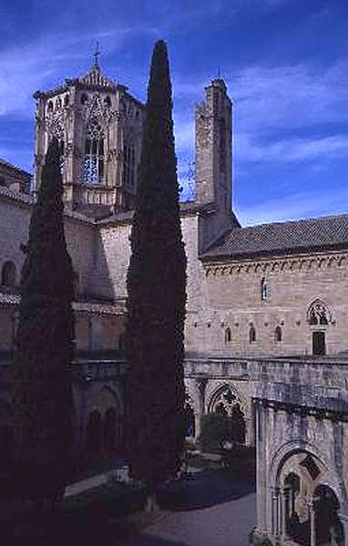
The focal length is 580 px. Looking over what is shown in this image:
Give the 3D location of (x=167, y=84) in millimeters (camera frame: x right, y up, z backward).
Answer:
(-223, 6183, -18969)

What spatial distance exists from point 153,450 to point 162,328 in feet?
11.9

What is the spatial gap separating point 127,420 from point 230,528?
435cm

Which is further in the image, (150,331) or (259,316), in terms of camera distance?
(259,316)

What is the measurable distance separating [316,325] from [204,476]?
10.8 m

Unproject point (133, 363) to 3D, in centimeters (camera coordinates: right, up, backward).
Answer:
(-124, -277, -1770)

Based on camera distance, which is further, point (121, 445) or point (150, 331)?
point (121, 445)

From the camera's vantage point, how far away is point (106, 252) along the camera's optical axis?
3638 cm

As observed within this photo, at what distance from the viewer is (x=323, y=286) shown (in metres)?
28.9

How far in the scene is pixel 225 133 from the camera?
36.1 m

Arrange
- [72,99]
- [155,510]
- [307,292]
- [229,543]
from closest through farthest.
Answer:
1. [229,543]
2. [155,510]
3. [307,292]
4. [72,99]

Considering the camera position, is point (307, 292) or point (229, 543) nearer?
point (229, 543)

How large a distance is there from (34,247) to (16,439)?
552 cm

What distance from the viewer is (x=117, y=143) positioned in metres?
41.2

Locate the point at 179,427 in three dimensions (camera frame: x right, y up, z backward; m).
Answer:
(0.15, -4.68, -17.58)

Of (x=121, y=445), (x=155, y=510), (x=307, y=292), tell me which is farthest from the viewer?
(x=307, y=292)

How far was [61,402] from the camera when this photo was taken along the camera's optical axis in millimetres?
16594

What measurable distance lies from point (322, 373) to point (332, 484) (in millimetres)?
6965

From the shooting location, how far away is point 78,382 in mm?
22609

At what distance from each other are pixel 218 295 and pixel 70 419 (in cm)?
1652

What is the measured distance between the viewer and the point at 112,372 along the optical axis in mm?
24625

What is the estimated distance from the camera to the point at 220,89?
1399 inches

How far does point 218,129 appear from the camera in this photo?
35188 mm
